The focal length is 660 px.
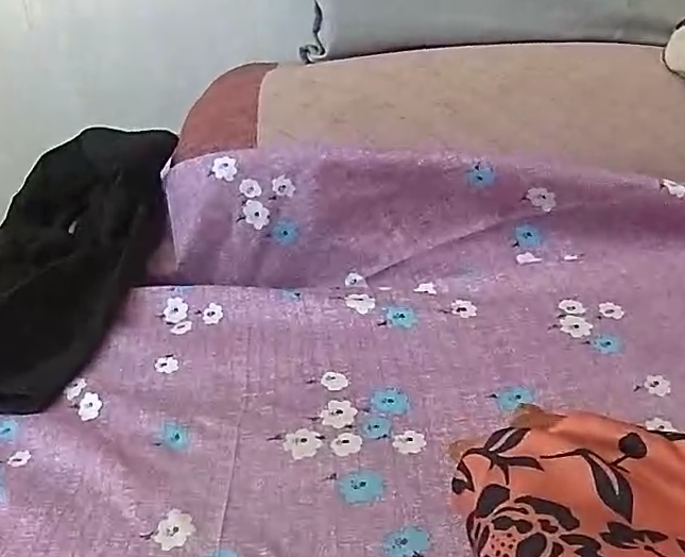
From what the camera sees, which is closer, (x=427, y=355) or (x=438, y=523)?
(x=438, y=523)

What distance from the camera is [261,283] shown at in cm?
58.1

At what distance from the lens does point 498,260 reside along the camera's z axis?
0.528m

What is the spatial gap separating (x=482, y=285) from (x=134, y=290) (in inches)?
11.60

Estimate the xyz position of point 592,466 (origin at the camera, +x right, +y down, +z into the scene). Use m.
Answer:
(0.095, 0.068, 0.227)

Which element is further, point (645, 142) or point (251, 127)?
point (251, 127)

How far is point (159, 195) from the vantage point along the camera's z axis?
62.1 cm

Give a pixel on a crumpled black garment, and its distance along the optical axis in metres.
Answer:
(40,283), 0.520 metres

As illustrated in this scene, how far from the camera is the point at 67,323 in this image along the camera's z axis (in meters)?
0.516

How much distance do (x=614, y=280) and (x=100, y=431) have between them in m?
0.388

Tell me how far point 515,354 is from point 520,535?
217 mm

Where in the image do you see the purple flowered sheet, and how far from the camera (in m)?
(232, 495), 0.322 m

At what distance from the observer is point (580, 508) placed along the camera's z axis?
0.210 meters

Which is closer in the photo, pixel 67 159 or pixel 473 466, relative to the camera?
pixel 473 466

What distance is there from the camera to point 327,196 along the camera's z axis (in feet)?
1.820

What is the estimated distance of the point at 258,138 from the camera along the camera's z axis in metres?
0.585

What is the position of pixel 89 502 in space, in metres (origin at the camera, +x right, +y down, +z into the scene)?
(-0.146, 0.118, 0.335)

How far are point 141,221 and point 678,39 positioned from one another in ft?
1.775

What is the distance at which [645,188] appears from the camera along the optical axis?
1.670ft
